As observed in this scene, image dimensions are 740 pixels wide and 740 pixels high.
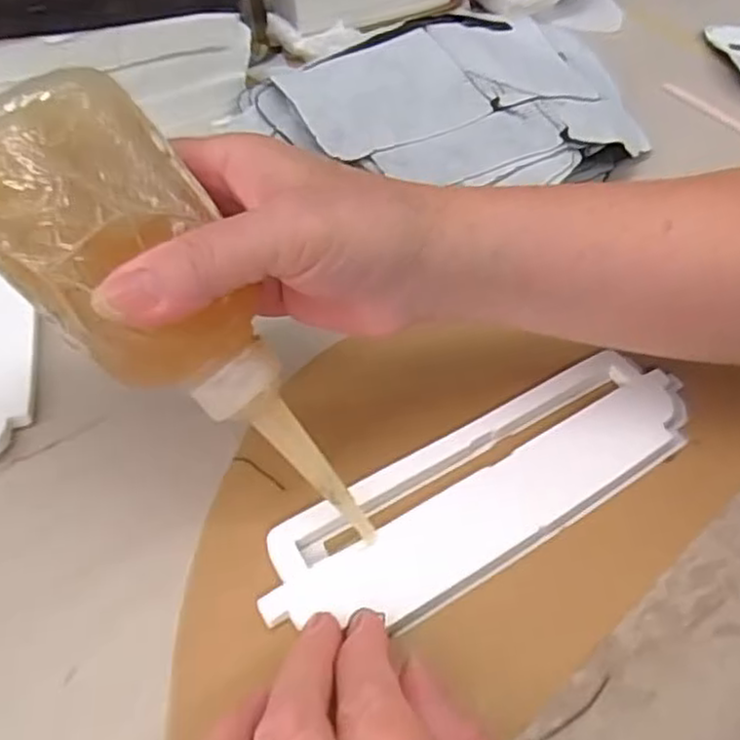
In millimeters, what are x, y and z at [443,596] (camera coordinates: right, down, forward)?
(27, 77, 267)

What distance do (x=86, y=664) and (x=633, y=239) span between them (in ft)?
0.759

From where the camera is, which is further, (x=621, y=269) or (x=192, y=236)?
(x=621, y=269)

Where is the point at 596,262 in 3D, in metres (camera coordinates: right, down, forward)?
(0.083, -0.040, 0.253)

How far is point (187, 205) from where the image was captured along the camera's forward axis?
9.01 inches

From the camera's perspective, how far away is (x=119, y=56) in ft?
1.252

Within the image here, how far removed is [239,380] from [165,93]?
0.817 ft

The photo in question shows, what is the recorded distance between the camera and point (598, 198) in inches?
10.08

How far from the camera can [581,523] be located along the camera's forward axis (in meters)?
0.289

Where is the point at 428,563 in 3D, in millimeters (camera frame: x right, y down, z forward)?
(22, 67, 273)

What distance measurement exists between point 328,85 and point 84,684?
30.3cm

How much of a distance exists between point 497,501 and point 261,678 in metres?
0.101

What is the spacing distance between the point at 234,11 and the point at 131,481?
0.886 feet

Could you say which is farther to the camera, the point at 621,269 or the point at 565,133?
the point at 565,133

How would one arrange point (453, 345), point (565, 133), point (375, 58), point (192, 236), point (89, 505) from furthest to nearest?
point (375, 58), point (565, 133), point (453, 345), point (89, 505), point (192, 236)

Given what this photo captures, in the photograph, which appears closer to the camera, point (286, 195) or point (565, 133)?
point (286, 195)

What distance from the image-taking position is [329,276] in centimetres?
23.0

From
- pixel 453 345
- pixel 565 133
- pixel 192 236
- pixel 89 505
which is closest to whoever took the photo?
pixel 192 236

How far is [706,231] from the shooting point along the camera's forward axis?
0.252 m

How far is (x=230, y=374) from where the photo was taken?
24.3cm

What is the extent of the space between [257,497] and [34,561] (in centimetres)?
7.7

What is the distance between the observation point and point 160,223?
22.3cm

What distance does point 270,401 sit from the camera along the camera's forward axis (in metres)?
0.257
